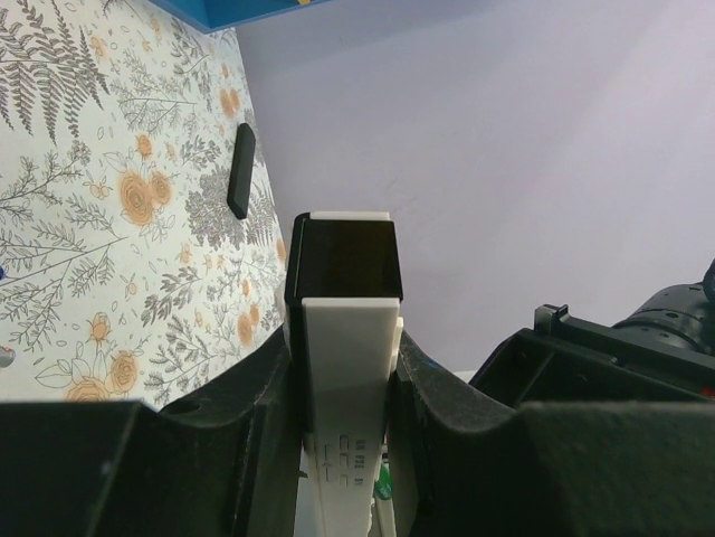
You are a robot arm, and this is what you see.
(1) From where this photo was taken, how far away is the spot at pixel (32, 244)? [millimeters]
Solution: 256 mm
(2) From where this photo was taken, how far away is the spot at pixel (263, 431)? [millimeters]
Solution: 66 mm
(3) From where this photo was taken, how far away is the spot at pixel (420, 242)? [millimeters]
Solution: 765 mm
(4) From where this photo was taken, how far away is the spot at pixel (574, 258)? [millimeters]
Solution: 738 mm
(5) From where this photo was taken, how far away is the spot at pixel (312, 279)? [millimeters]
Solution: 86 mm
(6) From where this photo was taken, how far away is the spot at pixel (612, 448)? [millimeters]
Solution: 32 mm
